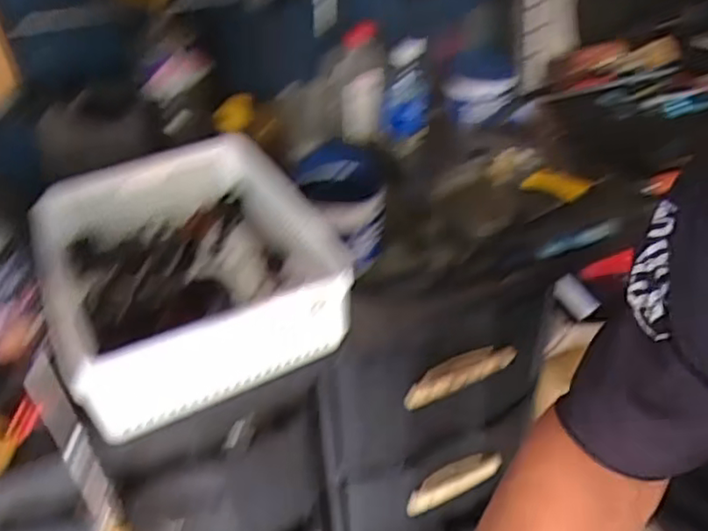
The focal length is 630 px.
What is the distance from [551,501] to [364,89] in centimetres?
63.5

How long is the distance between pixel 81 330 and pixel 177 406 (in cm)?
10.7

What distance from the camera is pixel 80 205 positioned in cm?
70.7

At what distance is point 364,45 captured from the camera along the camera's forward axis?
842 millimetres

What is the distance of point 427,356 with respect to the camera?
29.10 inches

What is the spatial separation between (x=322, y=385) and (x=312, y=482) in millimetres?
139

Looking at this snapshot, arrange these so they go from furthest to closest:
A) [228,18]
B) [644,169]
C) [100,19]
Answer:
1. [644,169]
2. [228,18]
3. [100,19]

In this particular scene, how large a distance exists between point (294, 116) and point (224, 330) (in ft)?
1.505

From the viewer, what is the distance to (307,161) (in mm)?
923

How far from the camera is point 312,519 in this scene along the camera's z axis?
2.504ft

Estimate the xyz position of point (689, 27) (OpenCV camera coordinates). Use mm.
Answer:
(579, -411, 1110)

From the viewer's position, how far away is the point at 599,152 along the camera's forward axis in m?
0.927

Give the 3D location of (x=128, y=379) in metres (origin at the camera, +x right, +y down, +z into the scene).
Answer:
(-0.179, 0.091, 0.491)

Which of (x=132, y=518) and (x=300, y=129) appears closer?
(x=132, y=518)

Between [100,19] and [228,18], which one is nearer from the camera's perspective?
[100,19]

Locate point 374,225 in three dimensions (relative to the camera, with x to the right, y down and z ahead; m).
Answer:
(0.022, -0.043, 0.681)

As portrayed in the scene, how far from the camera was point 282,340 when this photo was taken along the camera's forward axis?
0.554m

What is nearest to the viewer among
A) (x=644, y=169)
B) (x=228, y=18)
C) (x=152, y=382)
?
(x=152, y=382)

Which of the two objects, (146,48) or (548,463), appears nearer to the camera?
(548,463)

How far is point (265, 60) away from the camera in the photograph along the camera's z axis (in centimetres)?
86.8

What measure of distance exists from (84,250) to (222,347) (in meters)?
0.312

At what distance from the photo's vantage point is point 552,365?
1042 millimetres

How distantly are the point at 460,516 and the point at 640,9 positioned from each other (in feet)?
2.879
